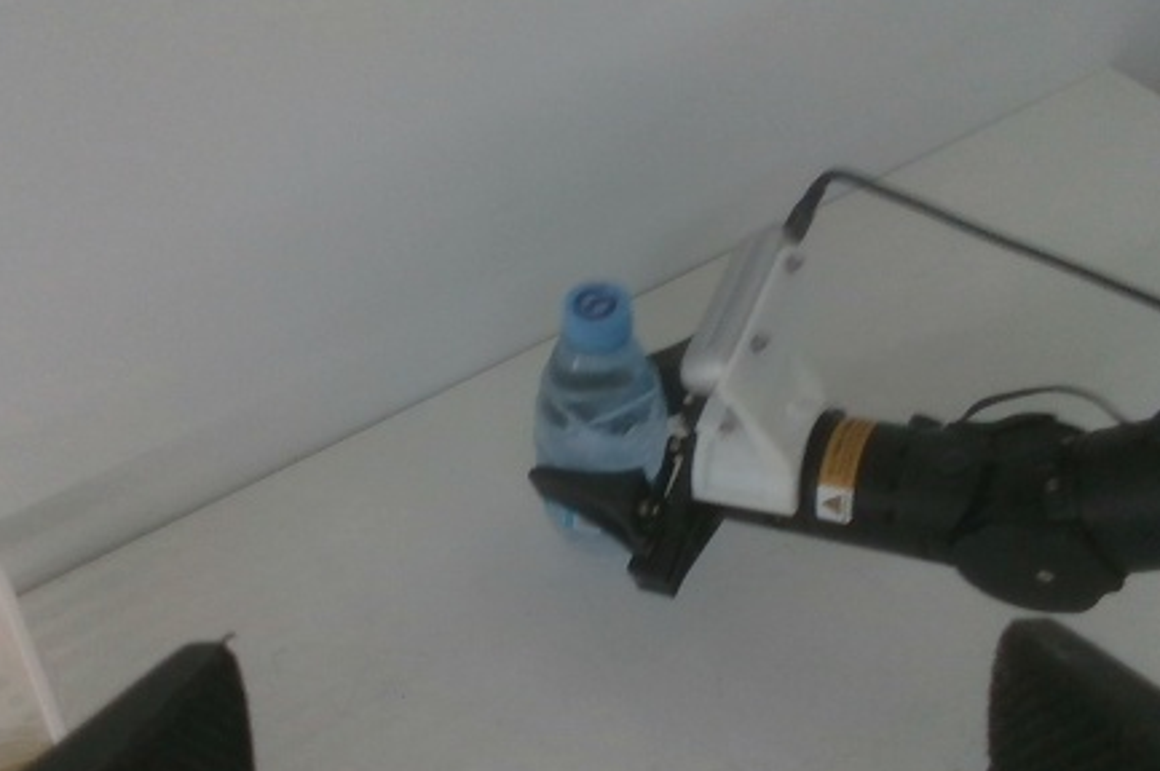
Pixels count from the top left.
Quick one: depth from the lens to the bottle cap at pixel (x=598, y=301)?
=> 54.3 cm
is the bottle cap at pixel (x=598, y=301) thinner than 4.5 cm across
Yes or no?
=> yes
